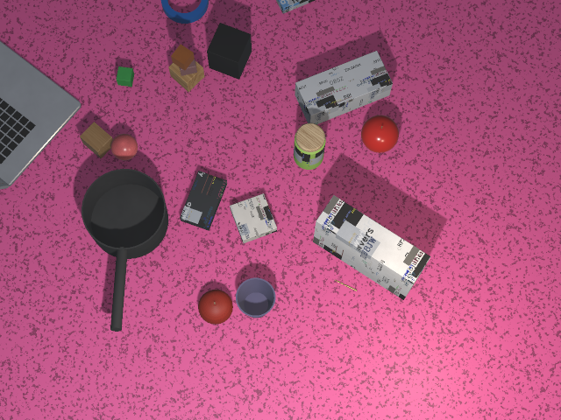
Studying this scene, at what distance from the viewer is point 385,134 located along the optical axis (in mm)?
2340

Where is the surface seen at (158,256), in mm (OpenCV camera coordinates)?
(-255, 98, 2340)

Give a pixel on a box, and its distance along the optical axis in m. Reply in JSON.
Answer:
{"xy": [229, 51], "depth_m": 2.364}

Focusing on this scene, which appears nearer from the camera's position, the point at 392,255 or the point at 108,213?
the point at 392,255

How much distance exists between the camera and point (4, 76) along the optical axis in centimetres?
243.3

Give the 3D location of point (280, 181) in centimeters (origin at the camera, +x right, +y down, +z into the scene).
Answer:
(-0.1, -6.1, 238.6)

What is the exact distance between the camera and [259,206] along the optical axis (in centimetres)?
234.1

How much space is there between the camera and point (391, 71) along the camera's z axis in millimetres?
2455

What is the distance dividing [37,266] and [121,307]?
0.25m

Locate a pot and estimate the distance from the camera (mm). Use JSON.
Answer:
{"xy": [124, 223], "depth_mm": 2354}

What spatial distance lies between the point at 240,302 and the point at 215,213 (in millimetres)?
206

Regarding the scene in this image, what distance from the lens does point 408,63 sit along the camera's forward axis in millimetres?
2461

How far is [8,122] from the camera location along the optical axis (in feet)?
7.89

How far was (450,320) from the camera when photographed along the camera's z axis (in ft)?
7.57

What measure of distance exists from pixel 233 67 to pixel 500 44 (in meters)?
0.59

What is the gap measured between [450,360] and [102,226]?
77.4cm

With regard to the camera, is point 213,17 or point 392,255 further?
point 213,17

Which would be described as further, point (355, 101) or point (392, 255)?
point (355, 101)

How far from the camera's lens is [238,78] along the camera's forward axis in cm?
244.0
